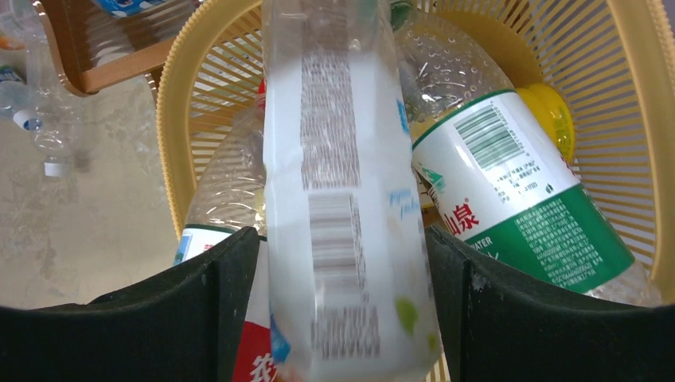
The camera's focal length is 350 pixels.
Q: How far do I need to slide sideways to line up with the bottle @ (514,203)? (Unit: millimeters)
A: 75 millimeters right
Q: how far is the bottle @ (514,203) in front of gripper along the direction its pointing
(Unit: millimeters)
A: around 8 millimeters
